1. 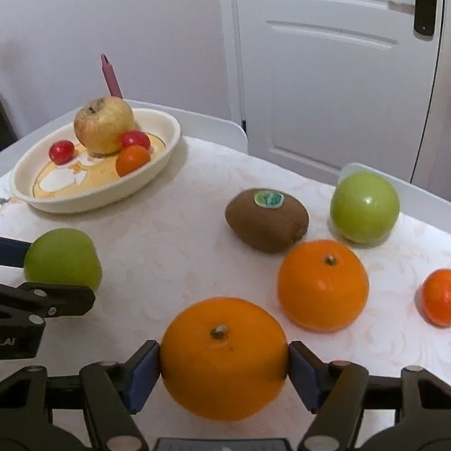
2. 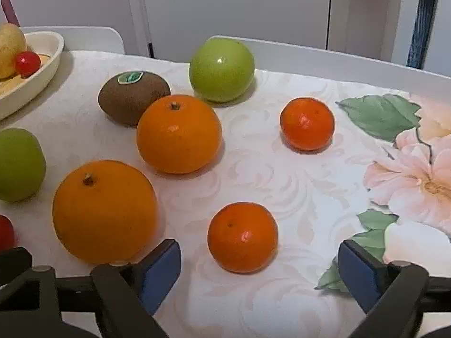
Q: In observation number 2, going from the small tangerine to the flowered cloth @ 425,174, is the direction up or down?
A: up
